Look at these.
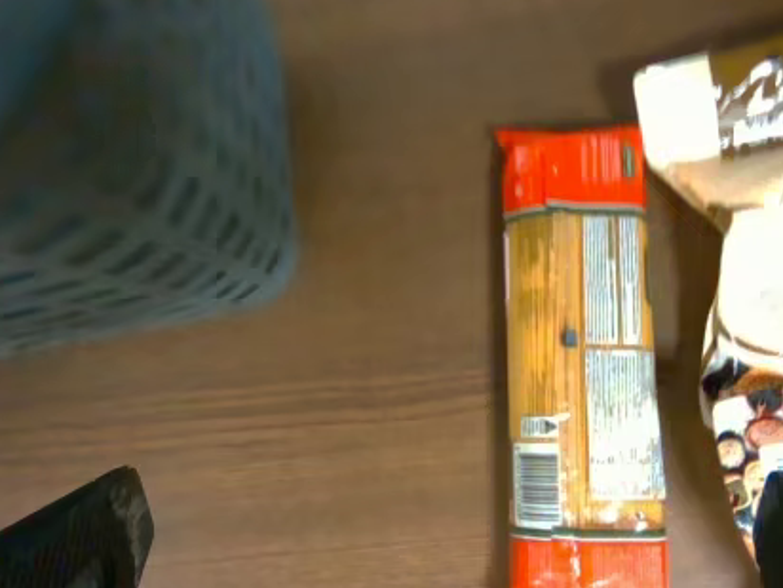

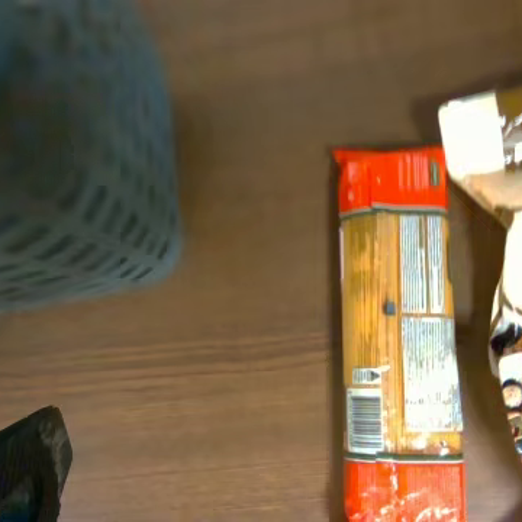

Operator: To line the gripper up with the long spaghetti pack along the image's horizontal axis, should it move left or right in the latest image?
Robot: Right.
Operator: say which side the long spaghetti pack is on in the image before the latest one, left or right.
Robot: Right.
